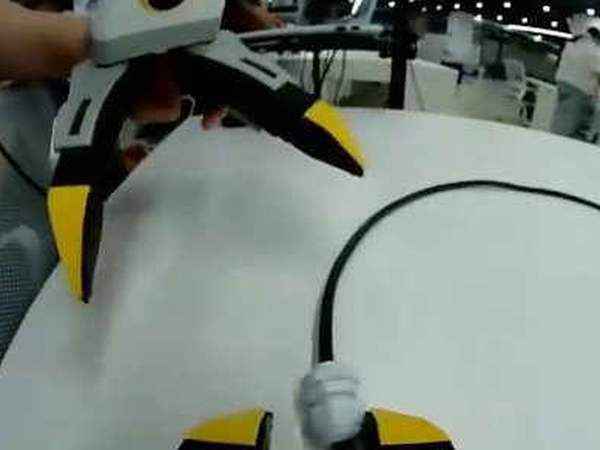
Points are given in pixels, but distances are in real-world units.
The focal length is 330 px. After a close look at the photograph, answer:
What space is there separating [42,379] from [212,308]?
11.0 cm

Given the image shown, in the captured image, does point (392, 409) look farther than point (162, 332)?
No

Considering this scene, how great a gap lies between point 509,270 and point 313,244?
142mm

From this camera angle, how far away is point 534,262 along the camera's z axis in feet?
0.658

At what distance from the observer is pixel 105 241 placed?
0.226 meters

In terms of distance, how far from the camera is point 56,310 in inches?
6.39

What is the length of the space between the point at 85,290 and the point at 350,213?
0.640ft

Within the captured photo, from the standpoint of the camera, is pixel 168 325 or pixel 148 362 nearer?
pixel 148 362

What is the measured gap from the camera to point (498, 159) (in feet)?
1.262

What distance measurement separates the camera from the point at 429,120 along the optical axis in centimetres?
52.8

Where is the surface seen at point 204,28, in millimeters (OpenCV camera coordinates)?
(-54, -114, 158)

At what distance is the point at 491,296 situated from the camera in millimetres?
174

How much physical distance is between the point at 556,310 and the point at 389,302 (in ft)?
0.389

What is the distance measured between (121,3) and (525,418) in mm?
283

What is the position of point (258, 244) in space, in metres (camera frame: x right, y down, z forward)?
(-0.028, 0.013, 0.221)

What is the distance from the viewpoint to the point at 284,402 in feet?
0.407

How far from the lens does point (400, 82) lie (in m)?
0.645

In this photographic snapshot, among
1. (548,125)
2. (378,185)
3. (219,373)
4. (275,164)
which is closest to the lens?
(219,373)

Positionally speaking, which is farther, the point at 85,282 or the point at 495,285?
the point at 495,285

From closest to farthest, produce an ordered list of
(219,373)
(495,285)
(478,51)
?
1. (219,373)
2. (495,285)
3. (478,51)

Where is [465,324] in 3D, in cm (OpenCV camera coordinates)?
(9.1, 5.3, 15.7)

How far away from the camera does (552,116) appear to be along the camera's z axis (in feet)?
8.483

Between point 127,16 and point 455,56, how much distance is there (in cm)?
566.9
